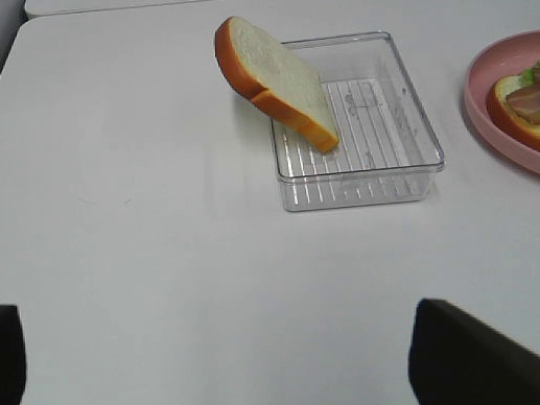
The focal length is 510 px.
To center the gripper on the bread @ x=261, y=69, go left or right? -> Right
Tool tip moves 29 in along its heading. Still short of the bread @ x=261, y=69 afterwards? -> No
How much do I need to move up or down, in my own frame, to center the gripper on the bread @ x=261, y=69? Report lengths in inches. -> Up: 0.9 in
